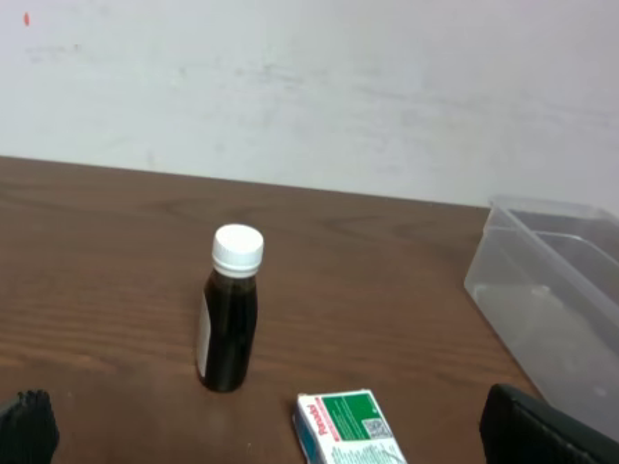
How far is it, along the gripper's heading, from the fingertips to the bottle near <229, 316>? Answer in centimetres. 16.1
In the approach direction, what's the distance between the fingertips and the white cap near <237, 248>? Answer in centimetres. 16.3
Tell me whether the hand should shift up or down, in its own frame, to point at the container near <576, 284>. down
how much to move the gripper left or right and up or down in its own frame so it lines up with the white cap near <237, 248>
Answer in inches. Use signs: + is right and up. [-0.4, -1.6]
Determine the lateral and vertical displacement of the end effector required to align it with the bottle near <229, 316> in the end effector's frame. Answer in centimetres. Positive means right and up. [-1.6, -8.6]
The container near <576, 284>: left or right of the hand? right
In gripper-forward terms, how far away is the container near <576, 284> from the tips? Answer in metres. 0.203
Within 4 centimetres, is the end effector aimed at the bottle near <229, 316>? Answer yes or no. No
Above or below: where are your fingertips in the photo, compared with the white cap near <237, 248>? Below
